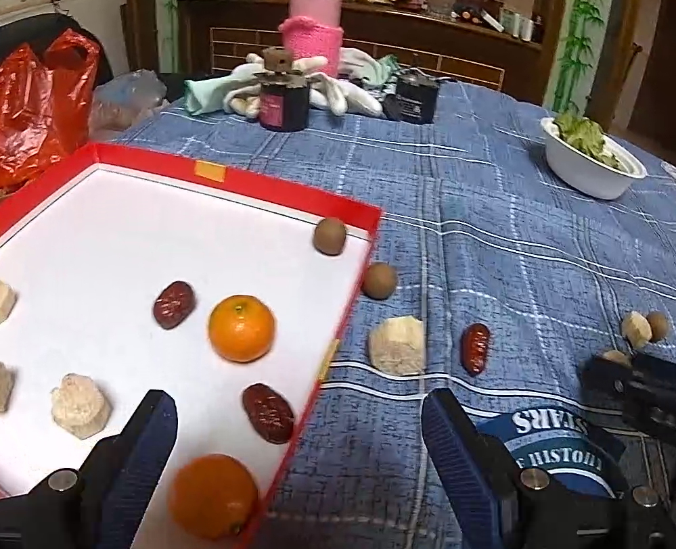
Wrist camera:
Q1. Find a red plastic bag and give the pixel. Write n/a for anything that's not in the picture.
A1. (38, 101)

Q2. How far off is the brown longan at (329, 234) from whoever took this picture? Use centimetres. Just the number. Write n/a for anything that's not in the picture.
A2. 26.7

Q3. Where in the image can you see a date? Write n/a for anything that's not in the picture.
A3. (476, 348)

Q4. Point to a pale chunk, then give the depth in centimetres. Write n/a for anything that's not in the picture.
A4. (395, 345), 20.2cm

